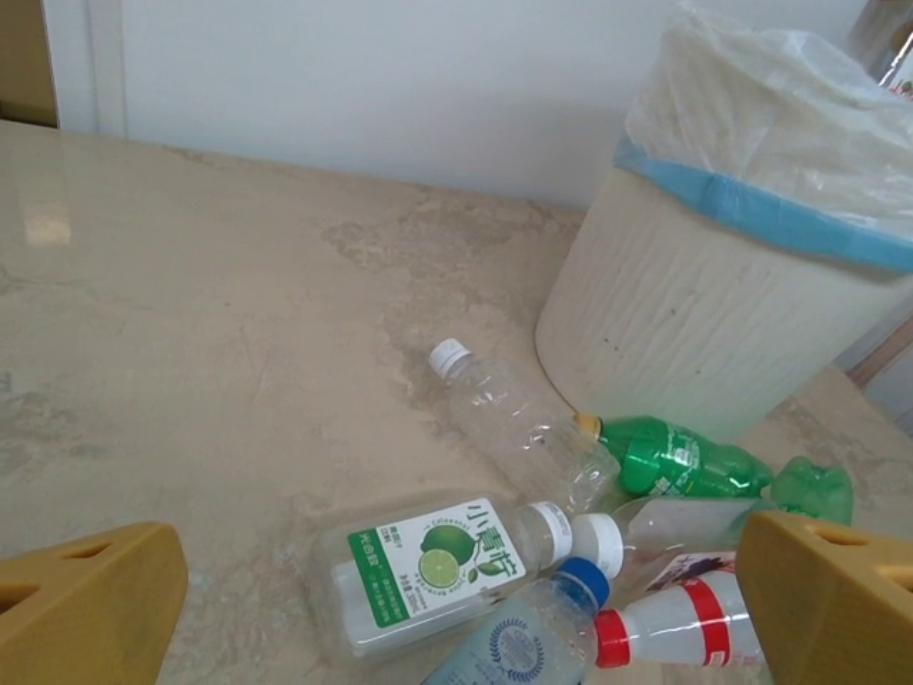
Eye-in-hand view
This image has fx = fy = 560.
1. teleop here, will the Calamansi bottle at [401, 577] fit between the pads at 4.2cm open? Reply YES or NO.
NO
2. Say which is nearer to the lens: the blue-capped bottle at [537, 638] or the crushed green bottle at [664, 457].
the blue-capped bottle
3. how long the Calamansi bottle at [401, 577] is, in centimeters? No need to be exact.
16cm
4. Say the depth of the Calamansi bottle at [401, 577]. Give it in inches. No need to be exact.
12in
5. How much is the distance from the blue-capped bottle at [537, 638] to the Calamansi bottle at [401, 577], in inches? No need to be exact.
3in
